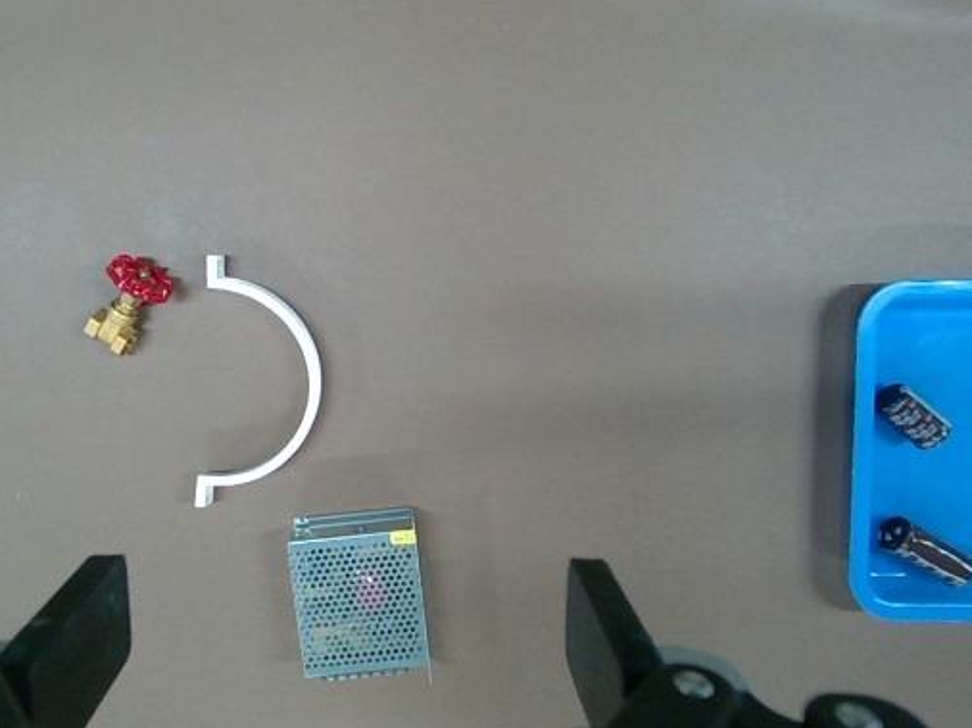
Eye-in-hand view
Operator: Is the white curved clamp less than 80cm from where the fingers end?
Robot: yes
